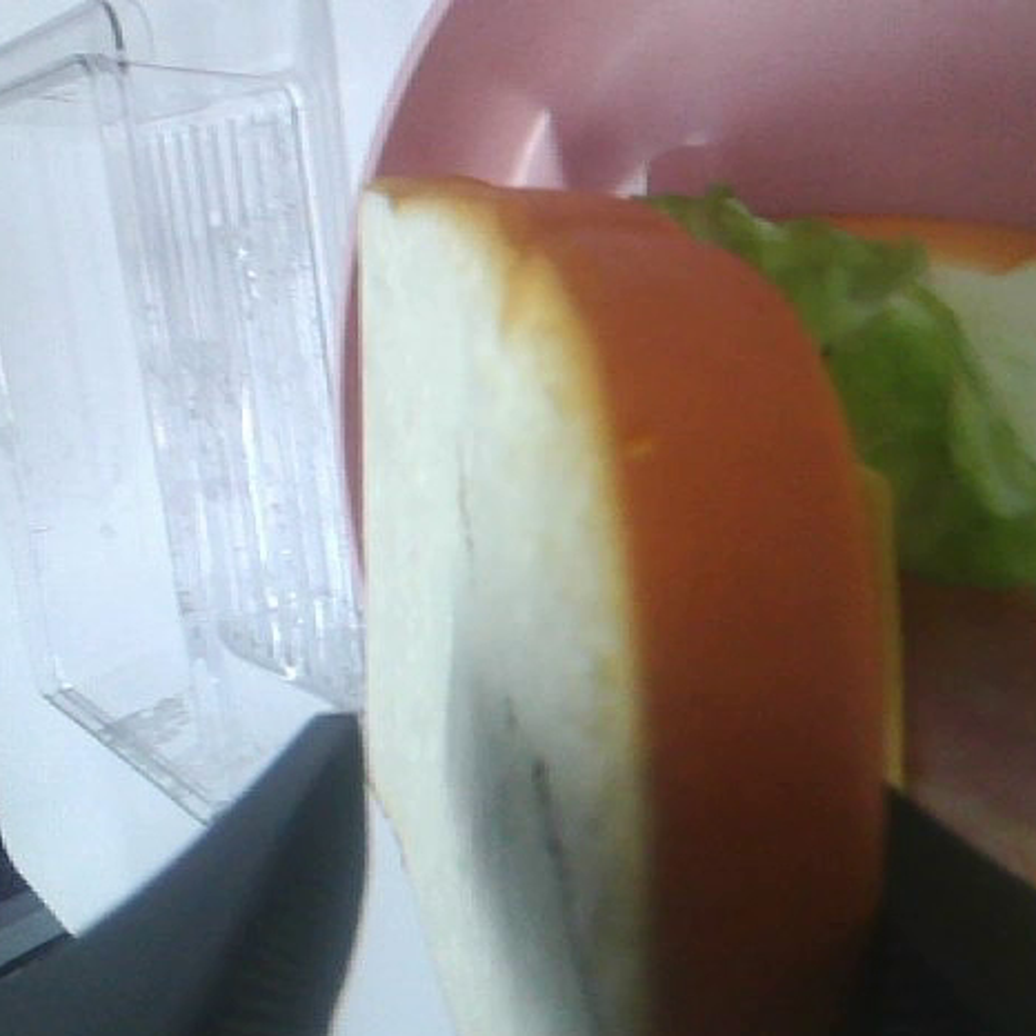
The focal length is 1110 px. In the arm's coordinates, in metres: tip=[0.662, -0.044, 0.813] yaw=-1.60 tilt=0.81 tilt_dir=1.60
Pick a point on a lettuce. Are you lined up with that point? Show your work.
Lettuce: at (983, 516)
Where the gripper would land if lowered straight down: (875, 565)
Offset right in the image: about 0.024 m
Offset up in the image: about 0.025 m
Image right, in the arm's axes = (cos(yaw), sin(yaw)) = (cos(-1.60), sin(-1.60)) = (-0.029, -1.000)
Image up, in the arm's axes = (-sin(yaw), cos(yaw)) = (1.000, -0.029)
Move = offset right * image right + offset up * image up = 0.024 * (-0.029, -1.000) + 0.025 * (1.000, -0.029) = (0.024, -0.025) m
Target = tip + move = (0.662, -0.044) + (0.024, -0.025) = (0.686, -0.069) m
Distance to move = sqrt(0.024^2 + (-0.025)^2) = 0.035 m
Lined up (within 0.02 m)? 0.035 >= 0.02, so no
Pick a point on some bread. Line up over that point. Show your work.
Bread: at (628, 645)
Where the gripper would land if lowered straight down: (875, 565)
Offset right in the image: about 0.029 m (measured in the arm's xy plane; from this camera angle, the point appears left of the landing spot)
Offset up in the image: about 0.038 m (measured in the arm's xy plane; from this camera angle, the point appears below the landing spot)
Image right, in the arm's axes = (cos(yaw), sin(yaw)) = (cos(-1.60), sin(-1.60)) = (-0.029, -1.000)
Image up, in the arm's axes = (-sin(yaw), cos(yaw)) = (1.000, -0.029)
Move = offset right * image right + offset up * image up = 0.029 * (-0.029, -1.000) + 0.038 * (1.000, -0.029) = (0.037, -0.030) m
Target = tip + move = (0.662, -0.044) + (0.037, -0.030) = (0.699, -0.074) m
Distance to move = sqrt(0.037^2 + (-0.030)^2) = 0.048 m
Lined up already (within 0.02 m)? 0.048 >= 0.02, so no
